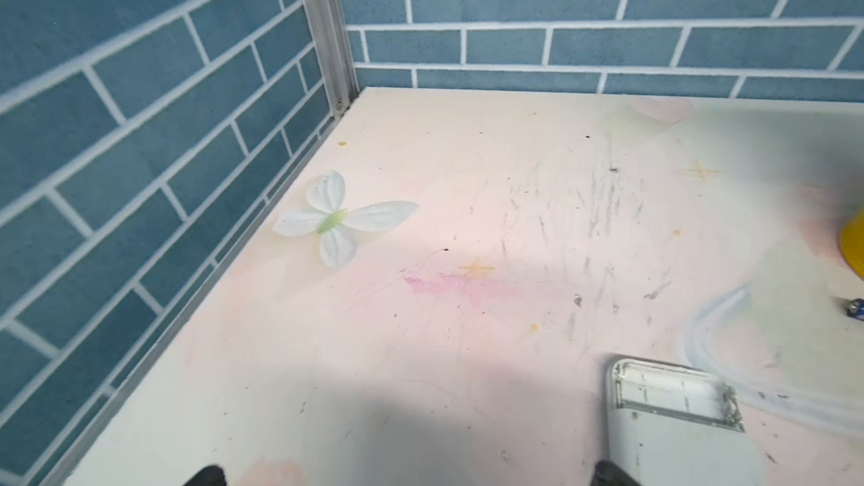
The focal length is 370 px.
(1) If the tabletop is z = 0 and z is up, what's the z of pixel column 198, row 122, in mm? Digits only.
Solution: 62
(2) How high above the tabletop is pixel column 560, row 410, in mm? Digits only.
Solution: 0
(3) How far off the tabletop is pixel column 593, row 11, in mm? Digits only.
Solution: 61
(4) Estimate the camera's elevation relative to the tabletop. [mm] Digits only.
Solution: 195
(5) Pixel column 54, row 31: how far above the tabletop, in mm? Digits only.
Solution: 147
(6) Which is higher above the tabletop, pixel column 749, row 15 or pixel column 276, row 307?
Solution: pixel column 749, row 15
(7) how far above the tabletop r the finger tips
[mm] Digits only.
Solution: 92
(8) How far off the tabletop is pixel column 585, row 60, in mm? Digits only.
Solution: 16
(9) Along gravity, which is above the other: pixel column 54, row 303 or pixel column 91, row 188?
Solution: pixel column 91, row 188
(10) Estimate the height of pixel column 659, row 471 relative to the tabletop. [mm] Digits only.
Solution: 17
